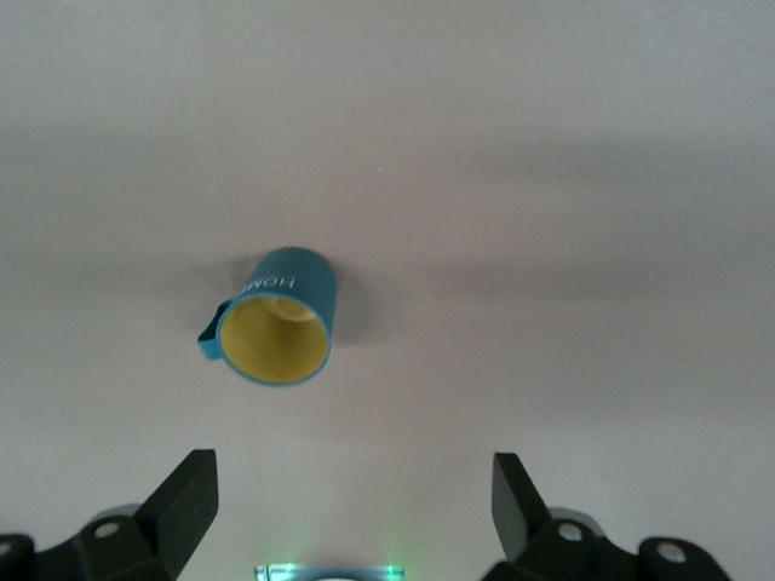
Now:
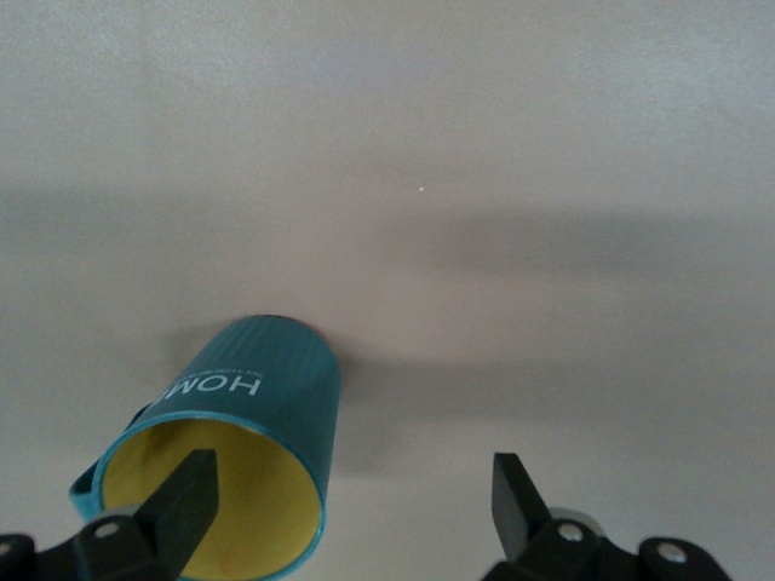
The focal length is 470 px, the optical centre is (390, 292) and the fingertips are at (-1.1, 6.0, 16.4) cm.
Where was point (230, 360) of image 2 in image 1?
[276, 270]
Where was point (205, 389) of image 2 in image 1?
[267, 284]
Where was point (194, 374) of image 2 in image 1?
[258, 278]
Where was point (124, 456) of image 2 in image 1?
[234, 317]
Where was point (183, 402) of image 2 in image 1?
[259, 290]
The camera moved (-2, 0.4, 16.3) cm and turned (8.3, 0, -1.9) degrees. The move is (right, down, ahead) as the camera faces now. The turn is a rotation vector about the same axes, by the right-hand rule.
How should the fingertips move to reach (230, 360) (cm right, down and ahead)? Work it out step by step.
In image 1: (276, 270)
Lens distortion: small
With the camera's turn undone = (276, 270) rotated by (-8.3, 0, 1.9) degrees = (275, 334)
Disparity in x = 275 − 230 = 45 px
Pixels from centre = 275 − 390 = -115 px
Depth = (focal length × move right − pixels from centre × move ahead) ÷ disparity = (470 × (-2) − (-115) × 16.3) ÷ 45 = (-940 − (-1874.5)) ÷ 45 = 934.5 ÷ 45 = 20.8 cm
Right of the camera = (x − centre x) × depth ÷ focal length = (230 − 390) × 20.8 ÷ 470 = -7.1 cm
Down from the camera = (y − centre y) × depth ÷ focal length = (360 − 292) × 20.8 ÷ 470 = 3.0 cm
Offset = (right, down, depth) − fingertips = (-7.1, 3.0, 20.8) − (-1.1, 6.0, 16.4) = (-6.0, -3.0, 4.4) cm
Between the fingers? no
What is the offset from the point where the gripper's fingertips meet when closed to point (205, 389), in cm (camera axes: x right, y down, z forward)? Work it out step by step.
In image 1: (267, 284)
Lens distortion: small
With the camera's turn undone = (267, 284) rotated by (-8.3, 0, 1.9) degrees = (265, 348)
Disparity in x = 265 − 205 = 60 px
Pixels from centre = 265 − 390 = -125 px
Depth = (focal length × move right − pixels from centre × move ahead) ÷ disparity = (470 × (-2) − (-125) × 16.3) ÷ 60 = (-940 − (-2037.5)) ÷ 60 = 1097.5 ÷ 60 = 18.3 cm
Right of the camera = (x − centre x) × depth ÷ focal length = (205 − 390) × 18.3 ÷ 470 = -7.2 cm
Down from the camera = (y − centre y) × depth ÷ focal length = (389 − 292) × 18.3 ÷ 470 = 3.8 cm
Offset = (right, down, depth) − fingertips = (-7.2, 3.8, 18.3) − (-1.1, 6.0, 16.4) = (-6.1, -2.2, 1.9) cm
Between the fingers? no
